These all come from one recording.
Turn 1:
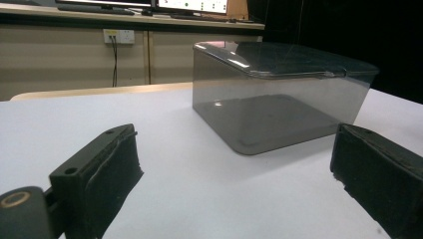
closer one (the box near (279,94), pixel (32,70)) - the box near (279,94)
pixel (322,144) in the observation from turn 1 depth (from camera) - 0.298 m
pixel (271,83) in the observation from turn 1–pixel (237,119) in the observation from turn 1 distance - 0.057 m
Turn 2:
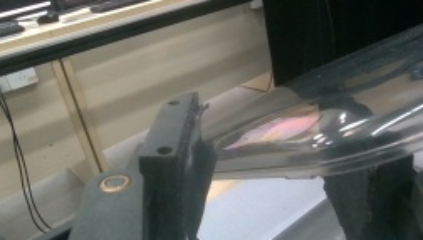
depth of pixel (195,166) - 0.092 m
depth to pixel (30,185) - 1.310 m
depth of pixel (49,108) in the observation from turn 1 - 0.321 m
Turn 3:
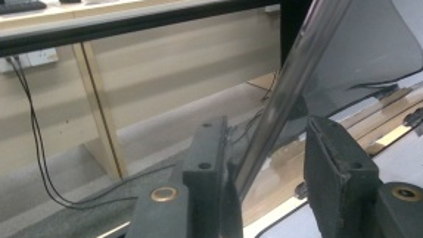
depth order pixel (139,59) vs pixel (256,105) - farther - pixel (256,105)
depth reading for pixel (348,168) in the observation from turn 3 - 0.070 m
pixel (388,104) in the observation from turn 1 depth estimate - 0.471 m
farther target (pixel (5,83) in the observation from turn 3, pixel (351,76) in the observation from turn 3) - pixel (5,83) in the observation from turn 3
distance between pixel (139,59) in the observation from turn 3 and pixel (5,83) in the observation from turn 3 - 0.469 m
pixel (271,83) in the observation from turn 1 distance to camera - 0.221 m
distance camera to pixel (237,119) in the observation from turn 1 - 0.252 m
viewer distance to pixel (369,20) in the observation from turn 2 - 1.361 m
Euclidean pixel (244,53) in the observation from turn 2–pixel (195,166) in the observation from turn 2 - 1.703 m
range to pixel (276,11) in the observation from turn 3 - 1.642 m
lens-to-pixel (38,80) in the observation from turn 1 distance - 1.207 m
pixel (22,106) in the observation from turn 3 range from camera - 1.125 m
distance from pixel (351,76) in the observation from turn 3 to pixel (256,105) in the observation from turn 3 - 1.874 m
